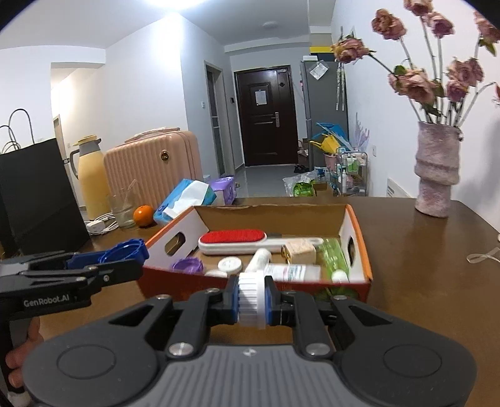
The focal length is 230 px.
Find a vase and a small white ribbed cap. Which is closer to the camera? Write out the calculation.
Vase: at (436, 169), depth ≈ 42.0 cm
Small white ribbed cap: at (252, 301), depth ≈ 11.5 cm
Compare the depths: 11.5 < 42.0
Answer: small white ribbed cap
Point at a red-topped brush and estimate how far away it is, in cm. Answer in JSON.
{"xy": [233, 239], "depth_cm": 42.8}
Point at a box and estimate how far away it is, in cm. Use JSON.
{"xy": [356, 225], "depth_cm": 33.5}
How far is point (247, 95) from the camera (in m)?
4.30
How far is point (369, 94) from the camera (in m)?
1.56
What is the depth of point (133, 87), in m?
2.50
